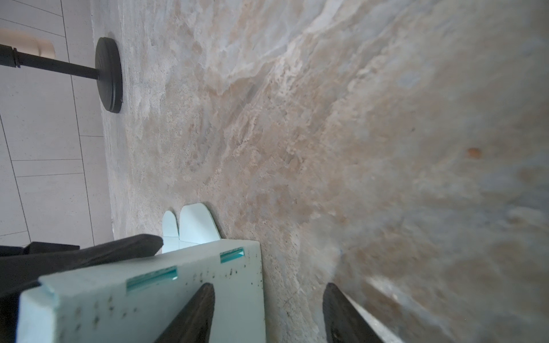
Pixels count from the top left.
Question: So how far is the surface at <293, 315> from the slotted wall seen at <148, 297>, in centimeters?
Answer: About 8.8 centimeters apart.

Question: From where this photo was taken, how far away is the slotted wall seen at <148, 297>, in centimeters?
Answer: Roughly 7.9 centimeters from the viewpoint.

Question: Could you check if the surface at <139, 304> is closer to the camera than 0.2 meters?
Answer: yes

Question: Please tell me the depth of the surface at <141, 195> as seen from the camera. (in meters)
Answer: That's 0.332 meters.

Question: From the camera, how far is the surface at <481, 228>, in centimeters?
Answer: 6.4 centimeters from the camera.

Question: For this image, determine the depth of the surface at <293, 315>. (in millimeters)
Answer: Approximately 125 millimeters.

